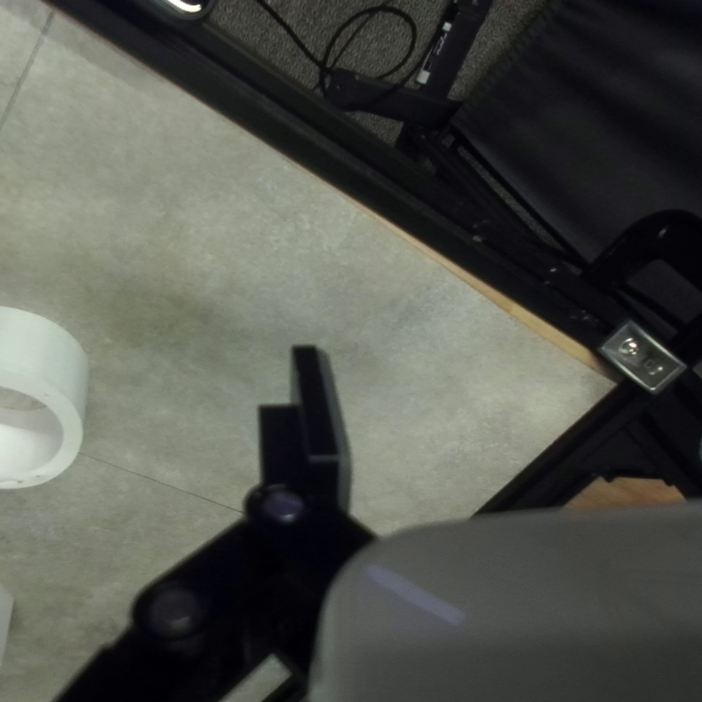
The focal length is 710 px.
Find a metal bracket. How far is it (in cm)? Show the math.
Pixel: (631, 346)
Opposite edges: (613, 333), (670, 382)
Span in pixels = √((670 − 613)² + (382 − 333)²) = 75 px
Actual span ≈ 3.4 cm
Distance = focal length × actual span ÷ span in pixels = 710 × 3.4 ÷ 75 = 32.2 cm
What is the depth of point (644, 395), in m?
0.328
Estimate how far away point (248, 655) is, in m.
0.103
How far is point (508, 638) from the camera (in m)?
0.068
